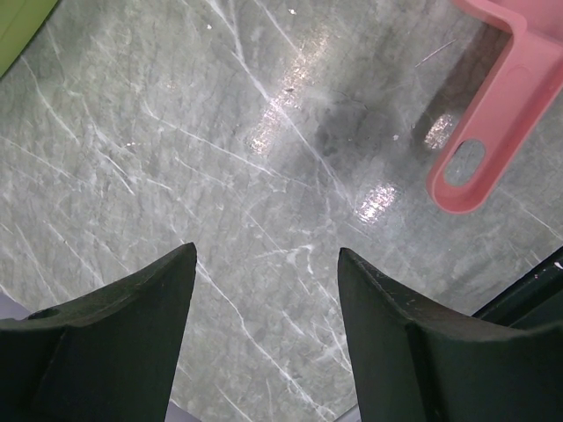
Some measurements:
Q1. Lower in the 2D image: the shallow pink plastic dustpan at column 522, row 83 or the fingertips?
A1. The fingertips.

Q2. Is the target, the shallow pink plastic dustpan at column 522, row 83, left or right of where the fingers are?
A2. Right.

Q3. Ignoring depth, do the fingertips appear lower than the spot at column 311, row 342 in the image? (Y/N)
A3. N.

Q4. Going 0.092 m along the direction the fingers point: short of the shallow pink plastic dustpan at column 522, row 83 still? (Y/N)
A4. N.

